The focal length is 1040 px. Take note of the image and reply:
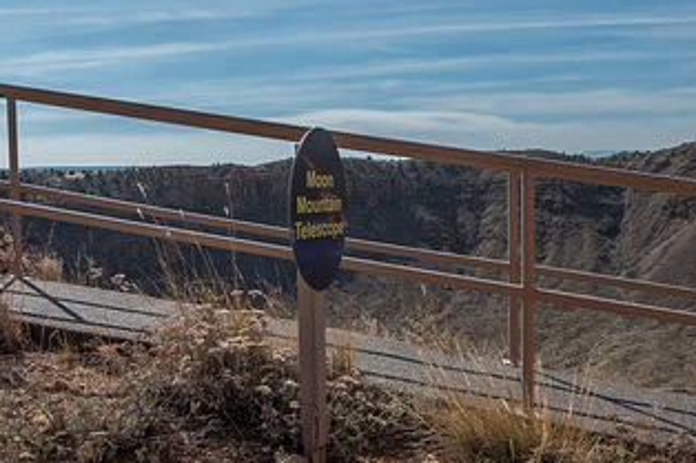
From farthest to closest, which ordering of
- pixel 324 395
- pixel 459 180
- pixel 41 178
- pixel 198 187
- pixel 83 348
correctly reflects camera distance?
pixel 459 180, pixel 198 187, pixel 41 178, pixel 83 348, pixel 324 395

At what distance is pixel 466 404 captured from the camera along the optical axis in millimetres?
4923

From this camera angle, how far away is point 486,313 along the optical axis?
54.4m

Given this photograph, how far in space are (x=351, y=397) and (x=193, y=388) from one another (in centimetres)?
79

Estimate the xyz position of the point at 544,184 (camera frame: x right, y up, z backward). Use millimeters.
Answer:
(13736, 3290, -76074)

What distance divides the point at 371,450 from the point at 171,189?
2193 inches

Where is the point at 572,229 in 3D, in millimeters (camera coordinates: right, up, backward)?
(16204, 153, -78434)

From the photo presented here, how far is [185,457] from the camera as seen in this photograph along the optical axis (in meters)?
4.75

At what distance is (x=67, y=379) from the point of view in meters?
5.33

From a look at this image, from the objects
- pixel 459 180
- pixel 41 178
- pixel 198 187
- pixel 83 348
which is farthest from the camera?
pixel 459 180

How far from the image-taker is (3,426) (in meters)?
4.61

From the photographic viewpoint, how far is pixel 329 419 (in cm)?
503

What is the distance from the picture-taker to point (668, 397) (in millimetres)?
6327

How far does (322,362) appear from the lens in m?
4.73

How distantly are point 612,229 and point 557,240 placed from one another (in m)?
5.10

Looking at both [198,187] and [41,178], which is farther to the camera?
[198,187]

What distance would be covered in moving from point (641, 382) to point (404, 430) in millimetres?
2671

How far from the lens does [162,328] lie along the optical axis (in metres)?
5.44

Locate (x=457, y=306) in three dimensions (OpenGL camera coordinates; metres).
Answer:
(5.87, -4.10, -57.76)

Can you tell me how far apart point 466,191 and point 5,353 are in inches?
2839

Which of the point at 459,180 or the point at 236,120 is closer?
the point at 236,120

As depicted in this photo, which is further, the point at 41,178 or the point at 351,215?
the point at 351,215

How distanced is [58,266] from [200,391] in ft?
11.0
